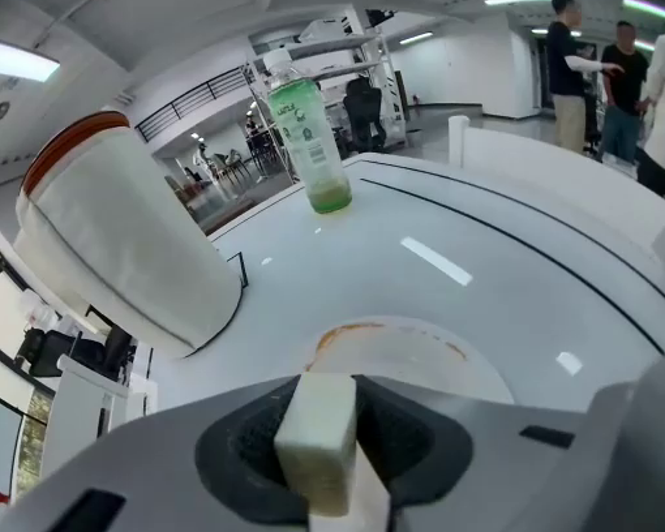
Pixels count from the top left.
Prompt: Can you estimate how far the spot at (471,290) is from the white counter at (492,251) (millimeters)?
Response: Straight line: 54 millimetres.

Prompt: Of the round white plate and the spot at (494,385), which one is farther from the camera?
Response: The round white plate lies farther out.

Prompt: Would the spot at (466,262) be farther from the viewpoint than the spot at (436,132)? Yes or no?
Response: No

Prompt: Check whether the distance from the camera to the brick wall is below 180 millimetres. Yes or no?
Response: I don't see any brick wall in this image.

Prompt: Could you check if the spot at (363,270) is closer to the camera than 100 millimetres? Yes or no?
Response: No

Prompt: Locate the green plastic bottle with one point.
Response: (309,144)

